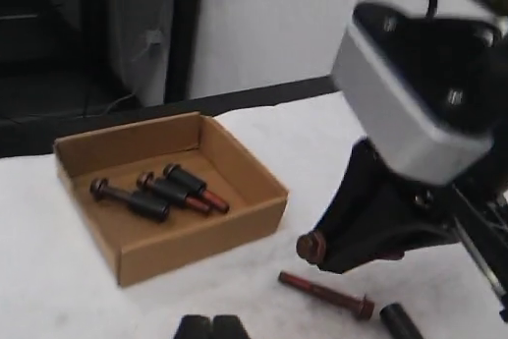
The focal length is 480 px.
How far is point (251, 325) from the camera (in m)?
0.353
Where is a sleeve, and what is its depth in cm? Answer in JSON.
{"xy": [402, 327], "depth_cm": 35.0}
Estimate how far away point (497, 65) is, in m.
0.180
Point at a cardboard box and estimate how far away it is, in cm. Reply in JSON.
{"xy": [201, 237], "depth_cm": 37.5}
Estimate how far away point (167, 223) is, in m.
0.425
